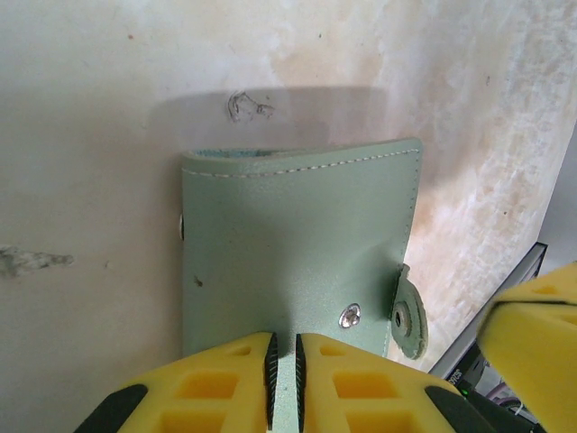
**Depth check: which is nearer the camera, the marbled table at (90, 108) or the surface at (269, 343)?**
the marbled table at (90, 108)

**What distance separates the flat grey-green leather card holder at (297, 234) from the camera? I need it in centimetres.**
~8.3 centimetres

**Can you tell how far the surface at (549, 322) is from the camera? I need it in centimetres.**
~7.8 centimetres

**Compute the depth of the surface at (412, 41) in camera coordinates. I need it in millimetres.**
~120 millimetres

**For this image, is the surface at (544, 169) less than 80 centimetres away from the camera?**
yes

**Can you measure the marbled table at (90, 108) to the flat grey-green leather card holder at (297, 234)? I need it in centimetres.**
~4.9 centimetres

